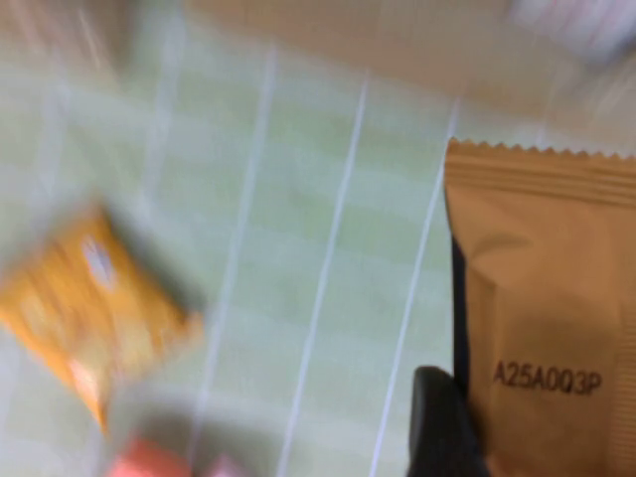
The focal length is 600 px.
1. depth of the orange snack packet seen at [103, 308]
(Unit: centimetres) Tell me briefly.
Its depth is about 29.8 centimetres.
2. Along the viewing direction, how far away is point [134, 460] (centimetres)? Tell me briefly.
I'd estimate 31.4 centimetres.
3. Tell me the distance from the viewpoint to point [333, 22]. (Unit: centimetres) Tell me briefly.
Close to 32.7 centimetres.
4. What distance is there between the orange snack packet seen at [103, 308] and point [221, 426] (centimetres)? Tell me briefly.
approx 9.0 centimetres
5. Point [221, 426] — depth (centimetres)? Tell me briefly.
I'd estimate 32.6 centimetres.
